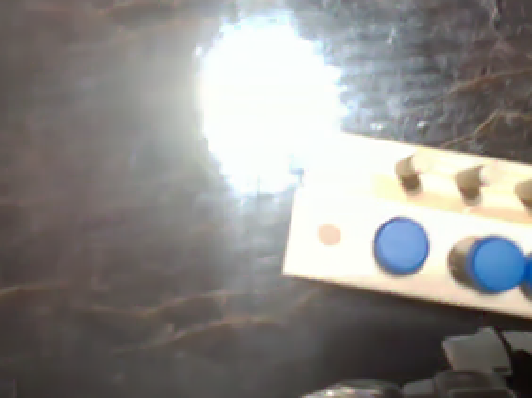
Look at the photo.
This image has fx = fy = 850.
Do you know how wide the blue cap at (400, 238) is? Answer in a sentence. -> The estimated width of the blue cap at (400, 238) is 20 millimeters.
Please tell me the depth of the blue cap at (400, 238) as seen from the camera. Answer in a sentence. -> In camera coordinates, the blue cap at (400, 238) has a depth of 307 millimeters.
